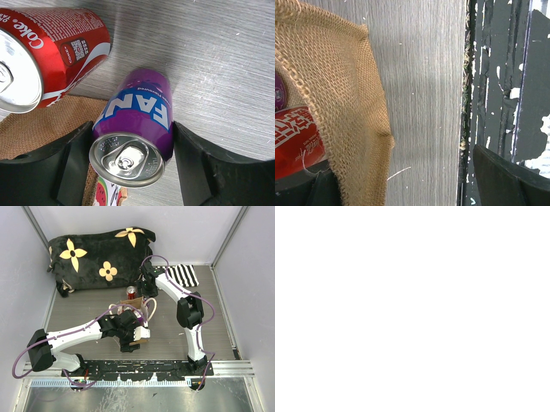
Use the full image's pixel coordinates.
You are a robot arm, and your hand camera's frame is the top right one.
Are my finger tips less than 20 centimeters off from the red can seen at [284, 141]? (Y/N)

Y

